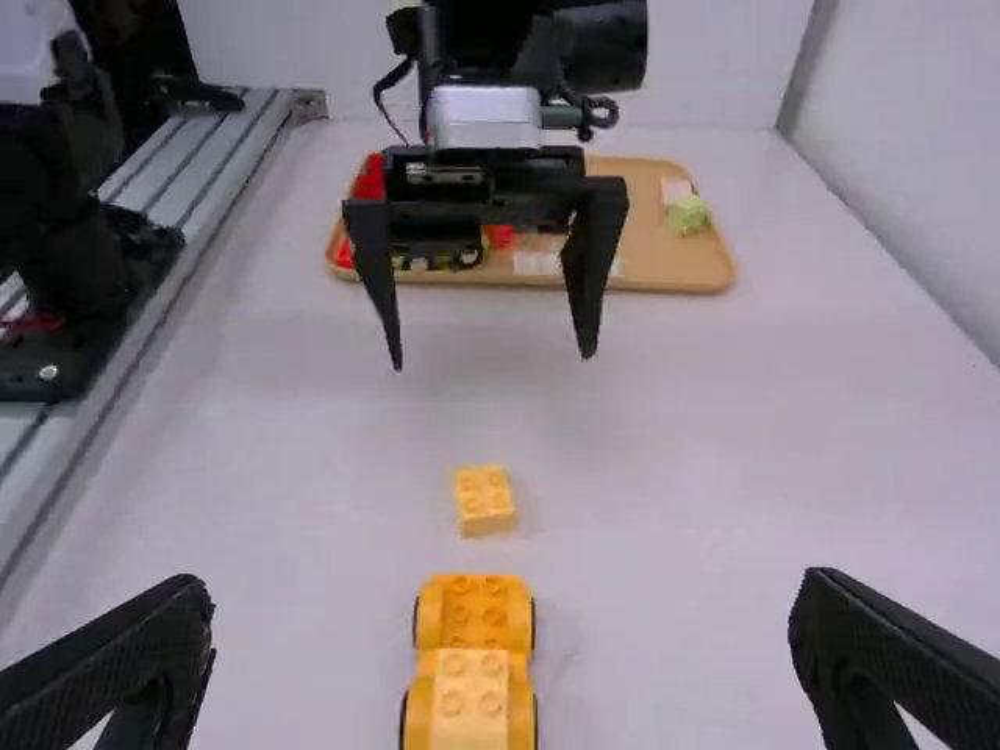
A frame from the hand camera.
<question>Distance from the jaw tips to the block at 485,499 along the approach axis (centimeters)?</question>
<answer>Approx. 22.0 centimeters.</answer>
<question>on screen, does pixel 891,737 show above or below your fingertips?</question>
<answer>In the picture, pixel 891,737 is below the fingertips.</answer>
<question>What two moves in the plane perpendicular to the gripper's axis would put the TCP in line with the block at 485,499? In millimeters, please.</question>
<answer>The gripper should go 11 millimeters left and 144 millimeters down.</answer>
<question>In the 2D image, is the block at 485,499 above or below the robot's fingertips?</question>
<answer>The block at 485,499 appears above the robot's fingertips in the 2D image.</answer>
